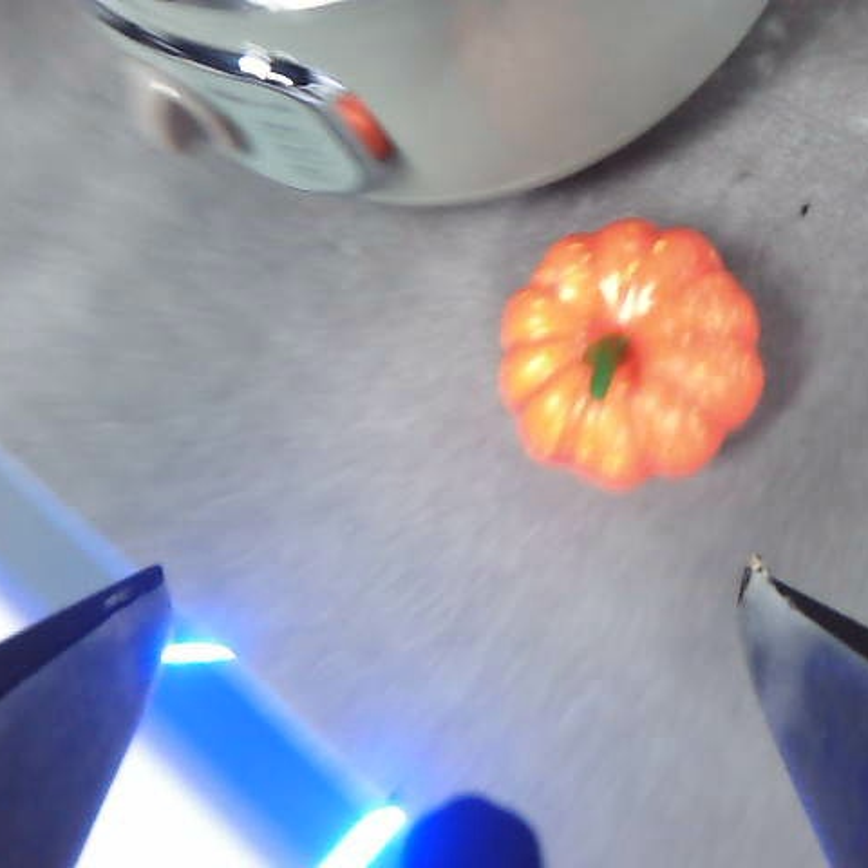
**Question:** Let me know the depth of the pumpkin at (630,371).
A) 24 cm
B) 15 cm
C) 40 cm
**Answer:** A)

**Question:** The pumpkin at (630,371) is on the left or the right of the end effector?
A) left
B) right
**Answer:** B)

